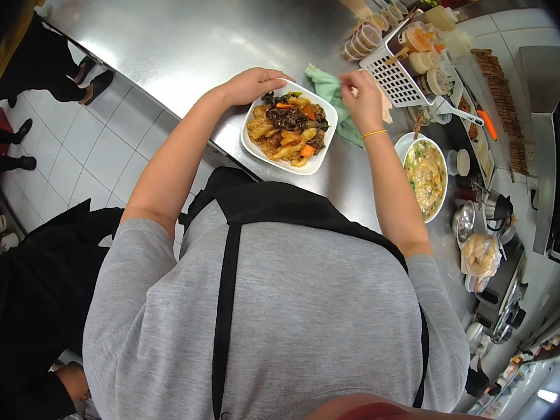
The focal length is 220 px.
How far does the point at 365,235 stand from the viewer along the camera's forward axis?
0.688ft

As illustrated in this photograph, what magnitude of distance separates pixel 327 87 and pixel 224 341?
40.0 cm

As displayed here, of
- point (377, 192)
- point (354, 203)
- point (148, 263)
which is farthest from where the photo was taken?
point (354, 203)

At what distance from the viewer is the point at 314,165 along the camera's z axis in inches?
14.43

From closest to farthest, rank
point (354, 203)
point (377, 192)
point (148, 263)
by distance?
point (148, 263) → point (377, 192) → point (354, 203)

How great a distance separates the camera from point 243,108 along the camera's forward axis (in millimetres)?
352

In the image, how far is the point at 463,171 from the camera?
482 mm

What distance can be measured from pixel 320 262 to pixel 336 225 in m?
0.05

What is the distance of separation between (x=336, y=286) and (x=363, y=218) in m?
0.33

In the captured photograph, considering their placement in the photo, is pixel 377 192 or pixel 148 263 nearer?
pixel 148 263

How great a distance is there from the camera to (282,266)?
154 mm

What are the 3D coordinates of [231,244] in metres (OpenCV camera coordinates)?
(-0.035, 0.025, 0.151)

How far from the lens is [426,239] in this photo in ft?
0.90

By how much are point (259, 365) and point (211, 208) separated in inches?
9.54

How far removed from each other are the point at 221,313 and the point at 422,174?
0.50 metres

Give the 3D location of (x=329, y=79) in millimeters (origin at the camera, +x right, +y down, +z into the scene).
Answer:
(90, -240, 335)

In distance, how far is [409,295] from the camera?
168 millimetres

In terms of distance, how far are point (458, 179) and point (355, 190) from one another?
46.2 cm

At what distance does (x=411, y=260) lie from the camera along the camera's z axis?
9.97 inches

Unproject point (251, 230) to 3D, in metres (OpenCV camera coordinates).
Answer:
(-0.022, 0.015, 0.165)

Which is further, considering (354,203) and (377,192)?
(354,203)

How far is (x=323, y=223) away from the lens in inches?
8.01

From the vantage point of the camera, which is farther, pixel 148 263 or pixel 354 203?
pixel 354 203
